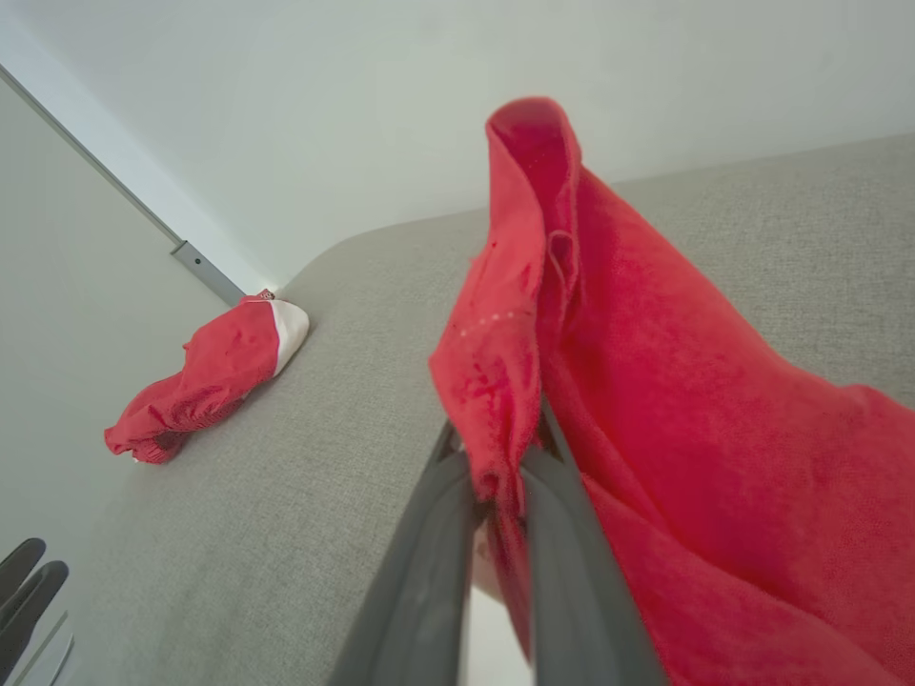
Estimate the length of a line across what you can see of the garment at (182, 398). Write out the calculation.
True span ≈ 19.6 cm
Opposite edges: (118, 454), (292, 304)
Apparent span = sqrt((292 - 118)^2 + (454 - 304)^2) = 230 px
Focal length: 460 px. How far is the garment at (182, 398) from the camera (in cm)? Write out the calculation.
Depth = focal length * true span / apparent span = 460 * 19.6 / 230 = 39.2 cm
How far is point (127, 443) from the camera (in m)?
0.38
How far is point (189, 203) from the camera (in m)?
0.96
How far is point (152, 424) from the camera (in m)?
0.37
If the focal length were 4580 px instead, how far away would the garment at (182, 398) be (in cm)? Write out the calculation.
Depth = focal length * true span / apparent span = 4580 * 19.6 / 230 = 390.3 cm
